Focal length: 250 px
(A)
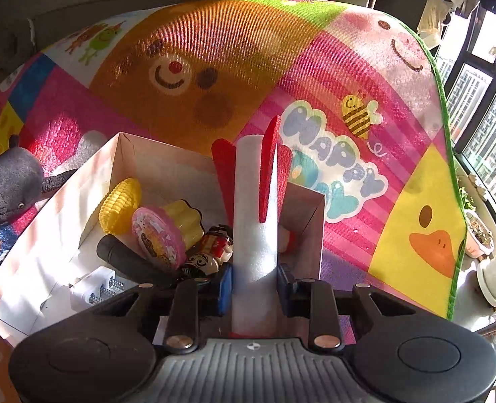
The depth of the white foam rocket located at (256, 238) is 12.4 cm.
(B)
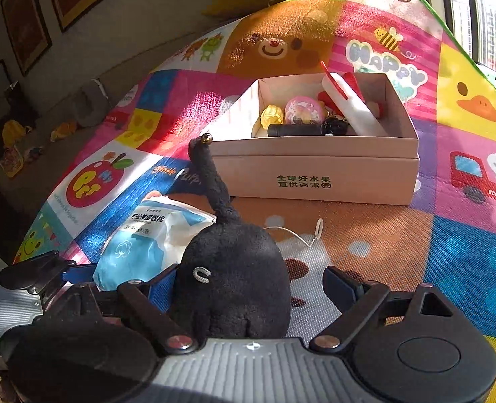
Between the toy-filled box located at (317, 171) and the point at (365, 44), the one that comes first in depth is the toy-filled box located at (317, 171).
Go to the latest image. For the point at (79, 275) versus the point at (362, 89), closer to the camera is the point at (79, 275).
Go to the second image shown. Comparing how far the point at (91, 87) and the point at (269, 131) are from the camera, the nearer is the point at (269, 131).
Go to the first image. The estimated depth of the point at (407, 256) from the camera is 24.8 cm.
